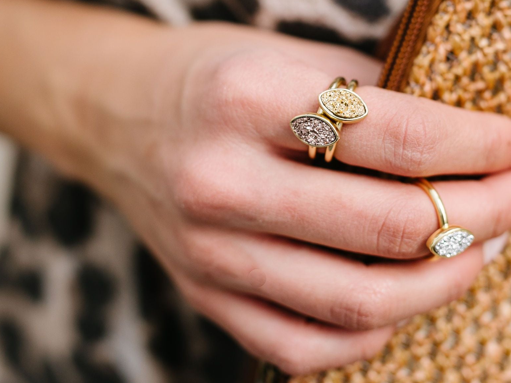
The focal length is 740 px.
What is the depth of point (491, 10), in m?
0.180
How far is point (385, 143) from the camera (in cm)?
17.3
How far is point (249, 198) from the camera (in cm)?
18.5
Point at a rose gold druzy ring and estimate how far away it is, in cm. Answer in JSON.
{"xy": [330, 118], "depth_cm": 17.0}
